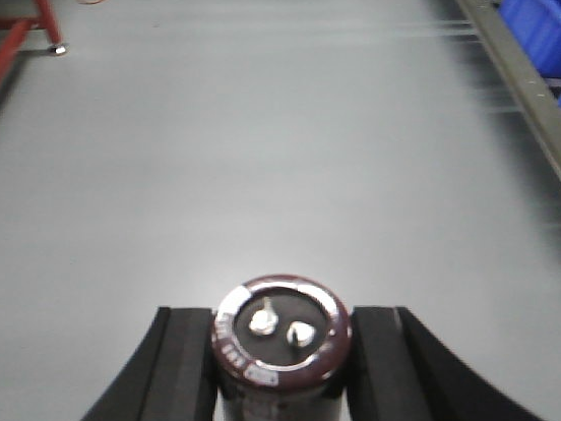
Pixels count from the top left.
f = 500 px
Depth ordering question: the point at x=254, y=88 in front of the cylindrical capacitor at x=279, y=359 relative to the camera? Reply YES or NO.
NO

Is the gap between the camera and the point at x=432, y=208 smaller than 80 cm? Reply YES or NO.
NO

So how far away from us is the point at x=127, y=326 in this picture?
approximately 122.7 cm

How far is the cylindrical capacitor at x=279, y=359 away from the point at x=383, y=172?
approximately 156.0 cm

